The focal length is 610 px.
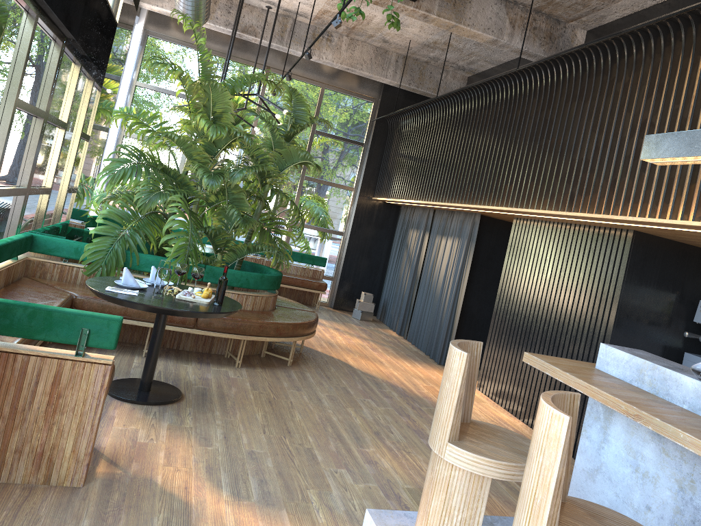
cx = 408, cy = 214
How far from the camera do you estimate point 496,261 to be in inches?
320

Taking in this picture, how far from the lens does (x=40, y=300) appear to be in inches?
182

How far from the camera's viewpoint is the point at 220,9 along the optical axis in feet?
29.9

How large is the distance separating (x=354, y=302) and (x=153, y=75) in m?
4.99

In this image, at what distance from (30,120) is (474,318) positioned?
5.47 meters

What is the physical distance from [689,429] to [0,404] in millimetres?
3110

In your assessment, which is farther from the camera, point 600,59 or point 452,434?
point 600,59

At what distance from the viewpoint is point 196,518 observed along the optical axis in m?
2.96

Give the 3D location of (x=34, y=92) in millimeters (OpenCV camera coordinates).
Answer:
(-3176, -1037, 5161)

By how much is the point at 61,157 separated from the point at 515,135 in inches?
172

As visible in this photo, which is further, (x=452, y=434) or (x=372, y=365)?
(x=372, y=365)

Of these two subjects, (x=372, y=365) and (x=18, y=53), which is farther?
(x=372, y=365)

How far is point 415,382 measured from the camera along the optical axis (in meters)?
6.67

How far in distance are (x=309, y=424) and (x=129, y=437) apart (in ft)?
4.39

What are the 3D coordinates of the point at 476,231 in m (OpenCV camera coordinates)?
(0.87, 0.21, 7.78)

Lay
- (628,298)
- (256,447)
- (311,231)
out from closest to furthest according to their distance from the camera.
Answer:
(256,447) < (628,298) < (311,231)

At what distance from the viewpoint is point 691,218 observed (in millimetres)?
4013

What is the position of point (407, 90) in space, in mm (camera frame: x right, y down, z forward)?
(-18, -2136, 10448)

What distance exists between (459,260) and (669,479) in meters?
5.19

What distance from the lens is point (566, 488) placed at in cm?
232

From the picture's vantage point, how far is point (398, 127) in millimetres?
10284

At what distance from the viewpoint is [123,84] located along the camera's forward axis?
9.29m

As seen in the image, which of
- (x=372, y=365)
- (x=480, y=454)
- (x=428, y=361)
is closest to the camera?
(x=480, y=454)
